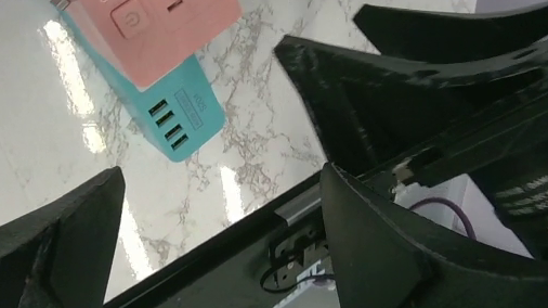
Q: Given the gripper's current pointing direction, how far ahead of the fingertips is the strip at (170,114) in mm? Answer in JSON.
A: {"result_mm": 96}
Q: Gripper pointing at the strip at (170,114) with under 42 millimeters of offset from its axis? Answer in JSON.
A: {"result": false}
